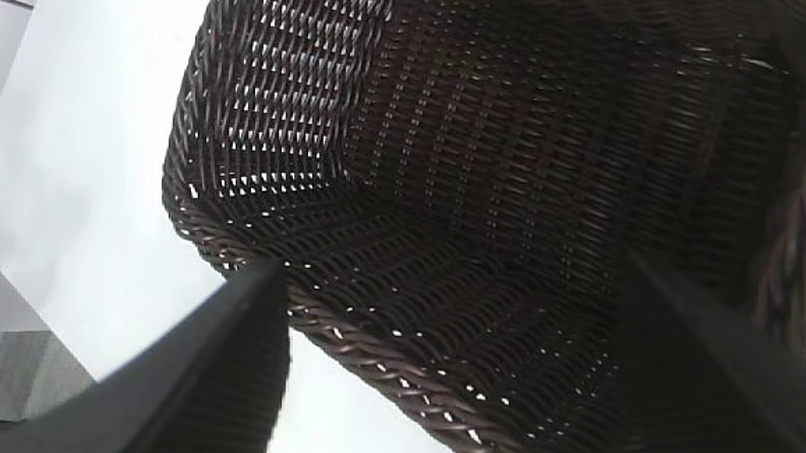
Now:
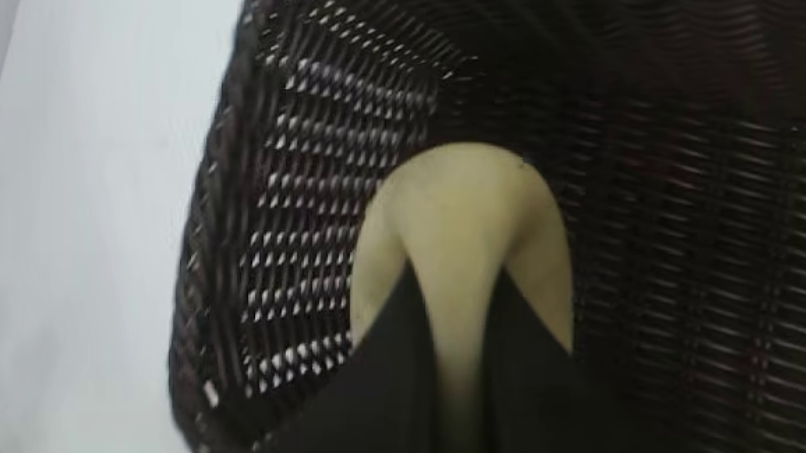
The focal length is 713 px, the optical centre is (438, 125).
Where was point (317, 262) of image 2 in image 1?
[283, 117]
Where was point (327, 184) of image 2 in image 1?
[296, 58]
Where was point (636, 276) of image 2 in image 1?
[512, 141]
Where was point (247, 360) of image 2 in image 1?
[222, 174]
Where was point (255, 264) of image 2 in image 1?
[236, 107]
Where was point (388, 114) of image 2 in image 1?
[351, 14]
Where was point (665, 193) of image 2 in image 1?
[541, 82]
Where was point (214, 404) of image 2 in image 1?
[194, 196]
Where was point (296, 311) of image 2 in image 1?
[263, 149]
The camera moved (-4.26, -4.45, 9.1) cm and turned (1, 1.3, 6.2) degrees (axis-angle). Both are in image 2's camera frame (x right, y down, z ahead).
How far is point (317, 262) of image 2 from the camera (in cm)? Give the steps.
In image 1: (283, 117)
Lens distortion: small
With the camera's turn undone = (283, 117) rotated by (-1, -1.3, -6.2) degrees = (267, 147)
Parallax in y = 147 − 262 = -115 px
Pixels from centre = 147 − 125 = 22 px
Depth = (focal length × move down − pixels from centre × move ahead) / parallax = (713 × (-4.45) − 22 × 9.1) / (-115) = (-3172.85 − 200.2) / (-115) = -3373.05 / (-115) = 29.3 cm
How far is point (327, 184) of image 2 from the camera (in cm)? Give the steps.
In image 1: (296, 58)
Lens distortion: small
With the camera's turn undone = (296, 58) rotated by (-1, -1.3, -6.2) degrees = (274, 87)
Parallax in y = 87 − 184 = -97 px
Pixels from centre = 87 − 125 = -38 px
Depth = (focal length × move down − pixels from centre × move ahead) / parallax = (713 × (-4.45) − (-38) × 9.1) / (-97) = (-3172.85 − (-345.8)) / (-97) = -2827.05 / (-97) = 29.1 cm
